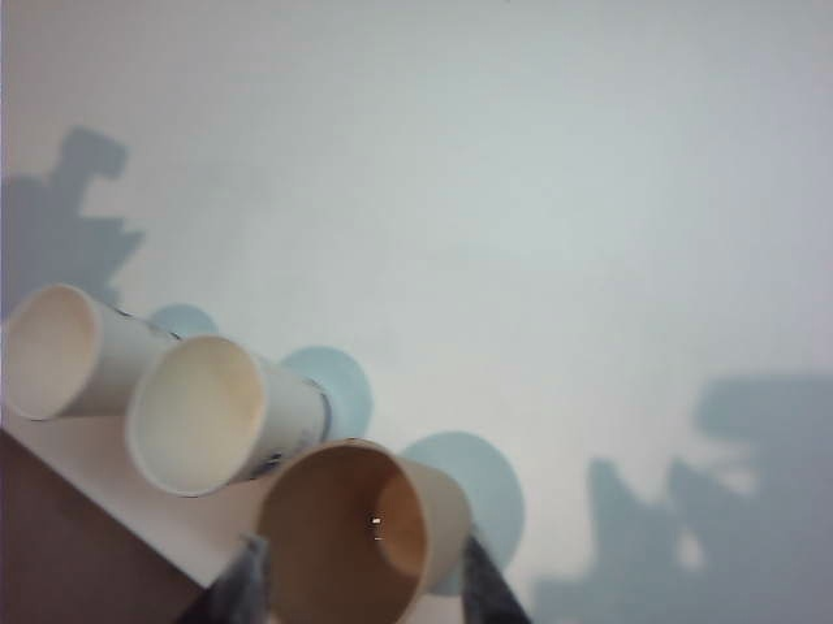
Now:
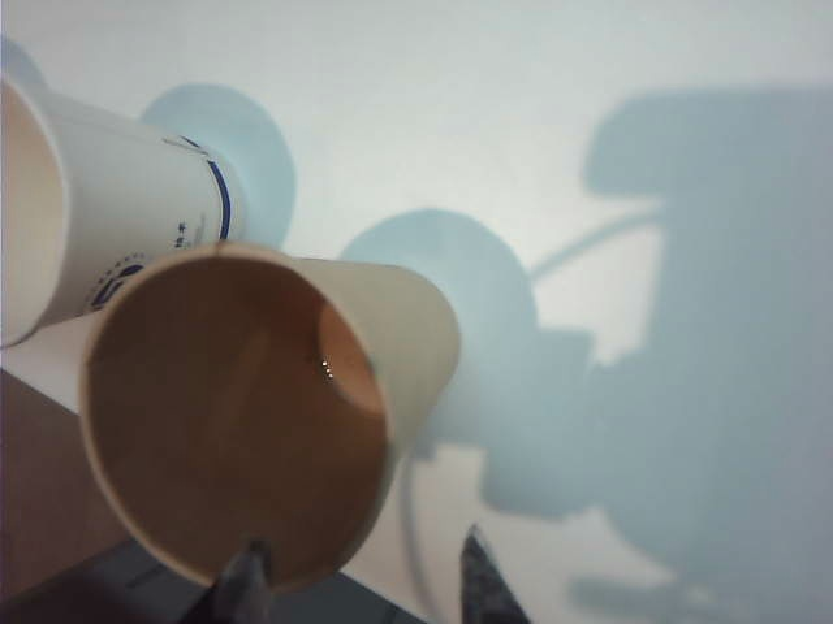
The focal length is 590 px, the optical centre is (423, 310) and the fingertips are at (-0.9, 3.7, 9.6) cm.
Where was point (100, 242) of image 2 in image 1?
[269, 437]
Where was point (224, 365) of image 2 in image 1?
[322, 518]
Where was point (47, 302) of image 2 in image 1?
[236, 470]
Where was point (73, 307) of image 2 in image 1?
[245, 475]
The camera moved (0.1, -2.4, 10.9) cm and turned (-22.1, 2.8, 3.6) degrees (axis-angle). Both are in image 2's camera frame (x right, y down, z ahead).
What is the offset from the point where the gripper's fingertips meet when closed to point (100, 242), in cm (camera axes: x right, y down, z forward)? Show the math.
Match in image 1: (269, 437)
Lens distortion: small
Without the rotation = (269, 437) rotated by (22.1, -2.8, -3.6) degrees = (240, 217)
Shift in x = 240 - 100 = 140 px
Pixels from centre = 240 - 423 = -183 px
Depth = (focal length * move right - pixels from centre * move ahead) / shift = (590 * 0.1 - (-183) * 10.9) / 140 = (59 - (-1994.7)) / 140 = 2053.7 / 140 = 14.7 cm
Right of the camera = (x - centre x) * depth / focal length = (100 - 423) * 14.7 / 590 = -8.0 cm
Down from the camera = (y - centre y) * depth / focal length = (242 - 310) * 14.7 / 590 = -1.7 cm
Offset = (right, down, depth) - fingertips = (-8.0, -1.7, 14.7) - (-0.9, 3.7, 9.6) = (-7.1, -5.4, 5.1) cm
Is that point where the fingertips would close? no
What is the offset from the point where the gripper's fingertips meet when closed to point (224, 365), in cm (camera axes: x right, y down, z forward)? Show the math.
Match in image 1: (322, 518)
Lens distortion: small
Without the rotation = (322, 518) rotated by (22.1, -2.8, -3.6) degrees = (304, 290)
Shift in x = 304 - 224 = 80 px
Pixels from centre = 304 - 423 = -119 px
Depth = (focal length * move right - pixels from centre * move ahead) / shift = (590 * 0.1 - (-119) * 10.9) / 80 = (59 - (-1297.1)) / 80 = 1356.1 / 80 = 17.0 cm
Right of the camera = (x - centre x) * depth / focal length = (224 - 423) * 17.0 / 590 = -5.7 cm
Down from the camera = (y - centre y) * depth / focal length = (365 - 310) * 17.0 / 590 = 1.6 cm
Offset = (right, down, depth) - fingertips = (-5.7, 1.6, 17.0) - (-0.9, 3.7, 9.6) = (-4.8, -2.1, 7.4) cm
Is that point where the fingertips would close? no
